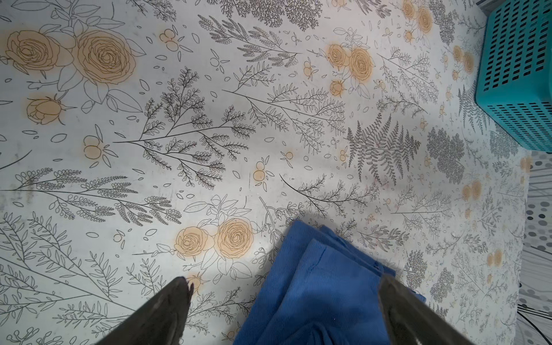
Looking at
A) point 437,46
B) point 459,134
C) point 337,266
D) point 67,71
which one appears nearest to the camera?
point 67,71

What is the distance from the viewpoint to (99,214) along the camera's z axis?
0.154 metres

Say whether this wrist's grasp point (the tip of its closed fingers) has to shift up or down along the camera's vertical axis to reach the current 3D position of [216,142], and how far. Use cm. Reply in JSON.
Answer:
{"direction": "up", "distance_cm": 7.9}

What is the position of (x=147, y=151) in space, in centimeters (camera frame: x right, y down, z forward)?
(-11.3, -1.8, 16.6)

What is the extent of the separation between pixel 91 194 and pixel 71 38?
0.112 m

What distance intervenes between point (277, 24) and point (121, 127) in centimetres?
18.4

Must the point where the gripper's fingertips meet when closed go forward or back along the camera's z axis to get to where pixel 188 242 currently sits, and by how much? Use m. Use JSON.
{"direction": "forward", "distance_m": 0.086}

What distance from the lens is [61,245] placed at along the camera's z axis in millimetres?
145

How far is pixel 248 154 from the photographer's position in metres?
0.203

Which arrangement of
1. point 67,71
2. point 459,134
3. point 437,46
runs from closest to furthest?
point 67,71, point 437,46, point 459,134

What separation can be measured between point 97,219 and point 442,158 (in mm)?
476

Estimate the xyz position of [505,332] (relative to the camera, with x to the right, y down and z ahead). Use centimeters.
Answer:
(54.4, 35.8, 46.2)

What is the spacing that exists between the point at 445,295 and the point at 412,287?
103mm

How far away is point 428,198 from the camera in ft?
1.076

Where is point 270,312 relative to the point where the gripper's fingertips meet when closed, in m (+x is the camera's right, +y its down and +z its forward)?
(-0.009, 0.088, 0.109)

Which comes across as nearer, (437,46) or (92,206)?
(92,206)

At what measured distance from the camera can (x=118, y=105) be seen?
15.8 cm

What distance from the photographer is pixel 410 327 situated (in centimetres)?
7.1

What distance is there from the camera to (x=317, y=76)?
0.772 ft

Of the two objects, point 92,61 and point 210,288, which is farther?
point 210,288

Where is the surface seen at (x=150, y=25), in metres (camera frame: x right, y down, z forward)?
(-0.111, -0.119, 0.166)

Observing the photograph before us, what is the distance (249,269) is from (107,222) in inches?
5.19

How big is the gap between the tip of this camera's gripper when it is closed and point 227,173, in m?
0.122

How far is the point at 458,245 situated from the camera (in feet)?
1.214

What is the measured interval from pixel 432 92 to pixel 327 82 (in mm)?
218

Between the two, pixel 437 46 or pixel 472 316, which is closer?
pixel 437 46

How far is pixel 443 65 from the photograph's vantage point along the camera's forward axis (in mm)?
340
